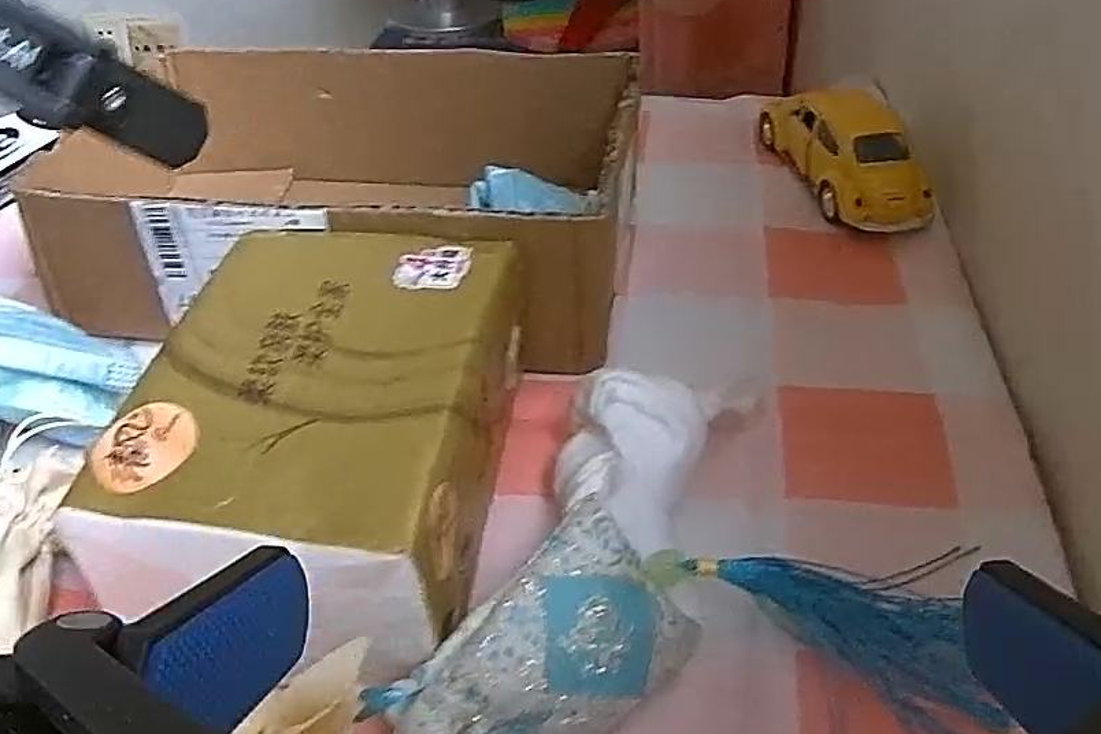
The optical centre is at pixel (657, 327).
From the gripper camera's point of view, where exactly is the yellow toy car? Please answer with x, y, z in cm using the axes x right, y down, z forward.
Answer:
[9.0, -8.3, 43.8]
